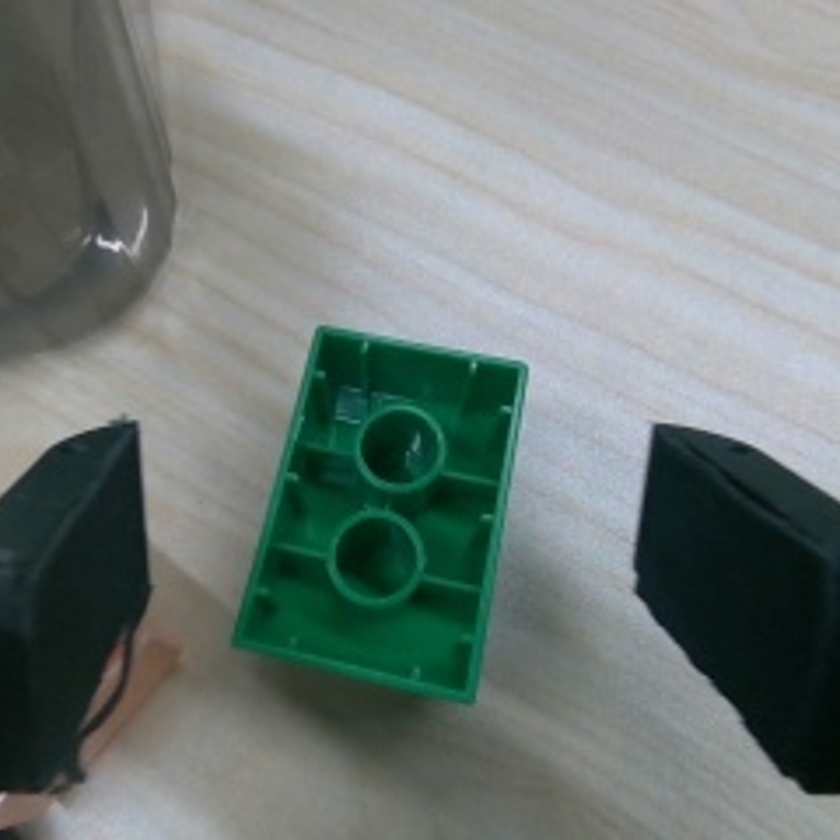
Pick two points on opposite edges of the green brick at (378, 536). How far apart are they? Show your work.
Actual size ~ 4.8 cm
Edges: (353, 673), (415, 343)
Size in pixels = sqrt((415 - 353)**2 + (673 - 343)**2) = 336 px
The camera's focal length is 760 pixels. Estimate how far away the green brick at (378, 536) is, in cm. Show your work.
Depth = focal length * actual size / size in pixels = 760 * 4.8 / 336 = 10.9 cm
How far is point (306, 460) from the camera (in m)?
0.109
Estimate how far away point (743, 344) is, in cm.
13.6
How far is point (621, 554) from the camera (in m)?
0.124
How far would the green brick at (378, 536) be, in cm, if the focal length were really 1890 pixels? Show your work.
Depth = focal length * actual size / size in pixels = 1890 * 4.8 / 336 = 27.0 cm
